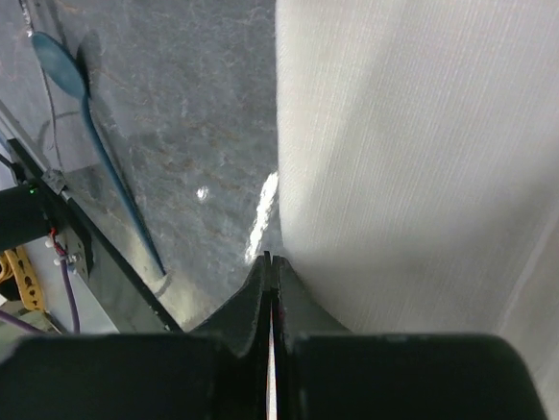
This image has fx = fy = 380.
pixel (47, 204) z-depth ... 40.1 cm
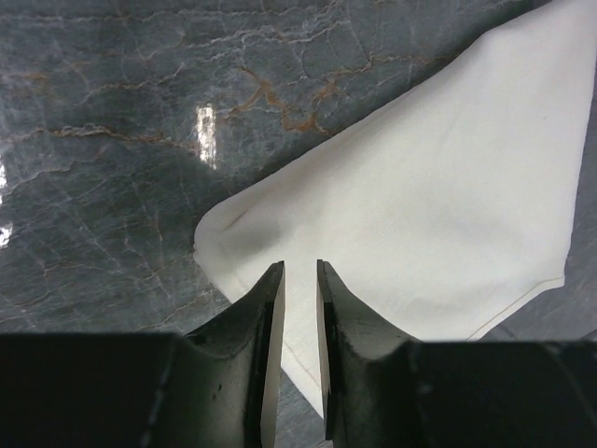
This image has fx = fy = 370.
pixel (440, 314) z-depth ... 26.7 cm
